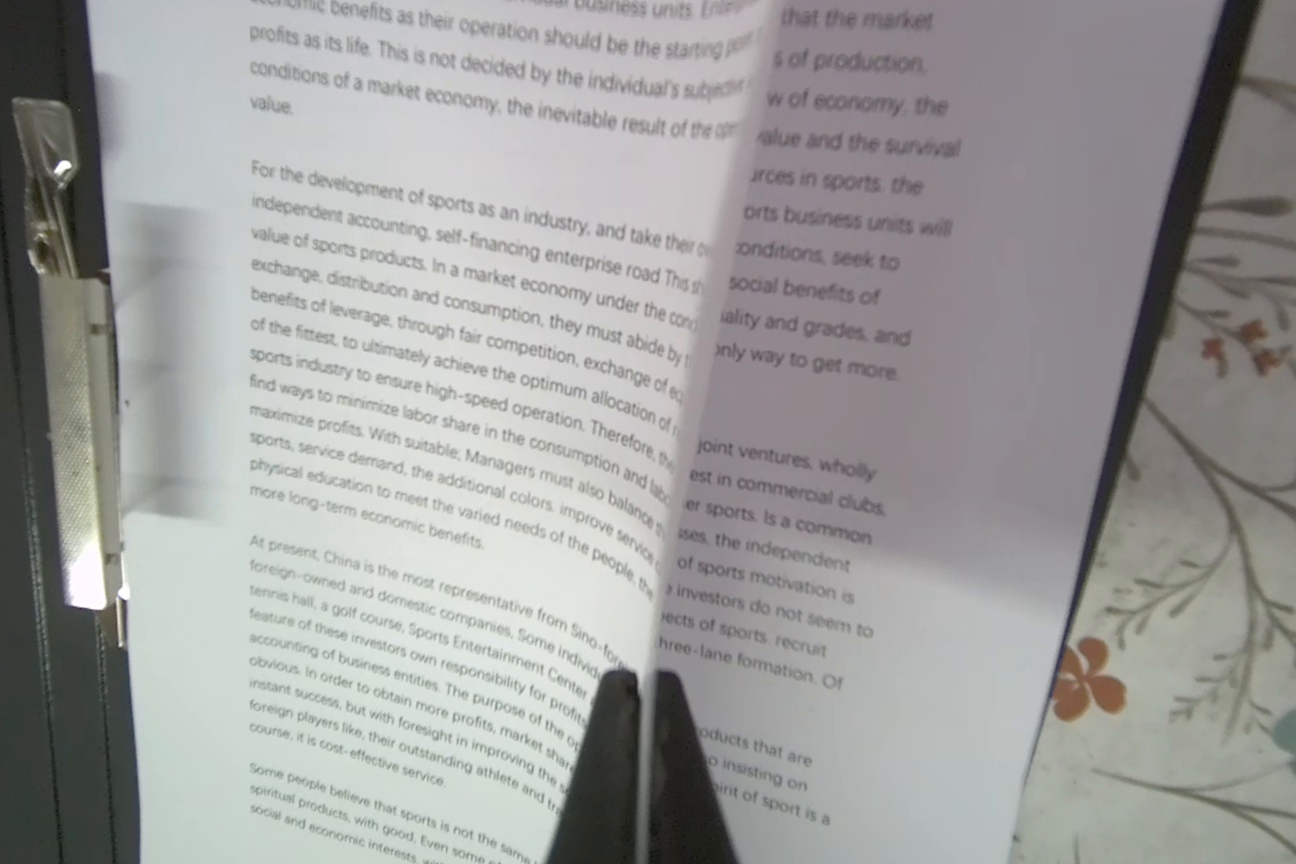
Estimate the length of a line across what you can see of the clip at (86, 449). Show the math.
Real span ≈ 13.1 cm
Edges: (49, 101), (107, 638)
Span in the image = sqrt((107 - 49)^2 + (638 - 101)^2) = 540 px
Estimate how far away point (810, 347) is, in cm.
11.8
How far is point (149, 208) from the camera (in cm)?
13.6
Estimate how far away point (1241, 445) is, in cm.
11.1
